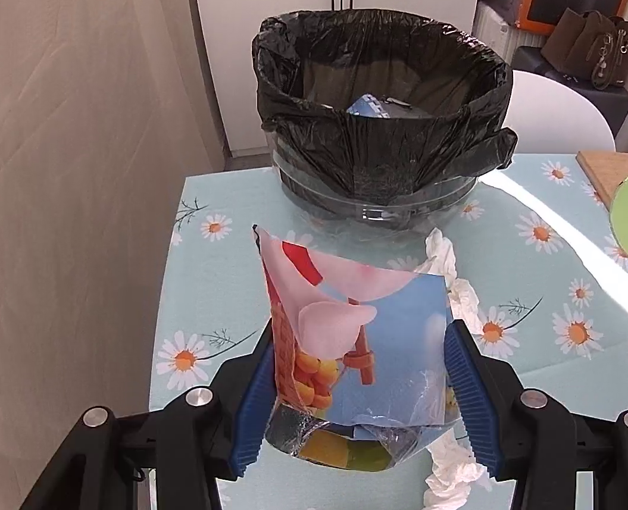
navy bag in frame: No
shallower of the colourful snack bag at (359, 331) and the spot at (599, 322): The colourful snack bag at (359, 331)
